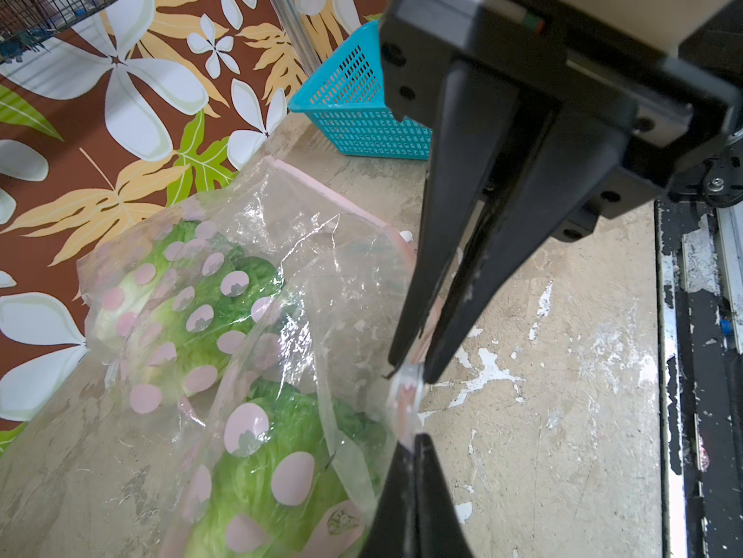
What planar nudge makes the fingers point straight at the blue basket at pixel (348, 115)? 9.6 cm to the left, then 7.8 cm up
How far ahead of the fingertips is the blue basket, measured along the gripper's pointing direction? 43.2 cm
